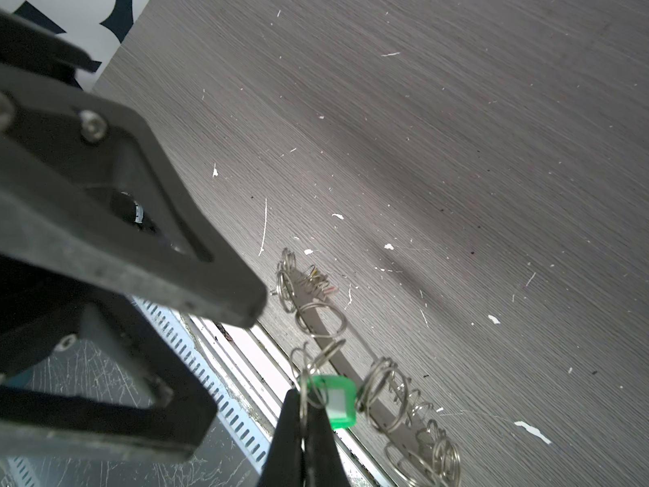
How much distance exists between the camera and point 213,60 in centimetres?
43.2

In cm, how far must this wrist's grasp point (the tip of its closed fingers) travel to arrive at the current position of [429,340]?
28.0

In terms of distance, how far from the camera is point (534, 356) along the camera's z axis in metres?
0.31

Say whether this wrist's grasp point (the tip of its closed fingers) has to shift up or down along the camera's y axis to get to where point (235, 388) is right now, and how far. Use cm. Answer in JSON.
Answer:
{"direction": "down", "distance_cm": 13.9}

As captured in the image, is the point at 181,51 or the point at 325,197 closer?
the point at 325,197

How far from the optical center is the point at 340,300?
1.176 ft

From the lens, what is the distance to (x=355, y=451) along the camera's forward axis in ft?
1.11

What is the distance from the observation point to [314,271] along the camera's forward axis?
14.19 inches

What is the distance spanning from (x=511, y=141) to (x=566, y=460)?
1.065 ft

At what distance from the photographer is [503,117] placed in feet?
1.12

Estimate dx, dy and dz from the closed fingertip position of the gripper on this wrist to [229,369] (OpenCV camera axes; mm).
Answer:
(-127, 116, 282)

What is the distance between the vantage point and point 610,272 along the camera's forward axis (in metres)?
0.31

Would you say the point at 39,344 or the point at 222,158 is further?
the point at 222,158

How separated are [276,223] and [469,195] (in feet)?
0.81

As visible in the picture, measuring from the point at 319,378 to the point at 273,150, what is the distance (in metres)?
0.36

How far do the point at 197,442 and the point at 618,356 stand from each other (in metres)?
0.41

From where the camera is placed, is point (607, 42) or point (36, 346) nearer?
point (36, 346)

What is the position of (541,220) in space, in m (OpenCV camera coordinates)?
(0.240, -0.023, 0.324)

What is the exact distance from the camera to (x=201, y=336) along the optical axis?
38.8 centimetres

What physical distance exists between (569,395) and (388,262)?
0.726 ft

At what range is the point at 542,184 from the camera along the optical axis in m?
0.33

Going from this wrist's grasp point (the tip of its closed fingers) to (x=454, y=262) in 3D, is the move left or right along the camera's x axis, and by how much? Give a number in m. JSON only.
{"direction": "right", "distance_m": 0.161}

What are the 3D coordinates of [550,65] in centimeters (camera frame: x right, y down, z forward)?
(25.8, -19.1, 33.8)

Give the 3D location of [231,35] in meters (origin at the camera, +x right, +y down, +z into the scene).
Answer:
(-0.151, -0.312, 0.430)

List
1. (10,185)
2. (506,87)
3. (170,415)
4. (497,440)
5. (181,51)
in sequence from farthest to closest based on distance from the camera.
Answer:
(181,51) → (506,87) → (497,440) → (170,415) → (10,185)

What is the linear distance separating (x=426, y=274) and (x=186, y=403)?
1.022 ft

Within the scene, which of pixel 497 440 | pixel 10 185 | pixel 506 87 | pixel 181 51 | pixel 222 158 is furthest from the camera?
pixel 181 51
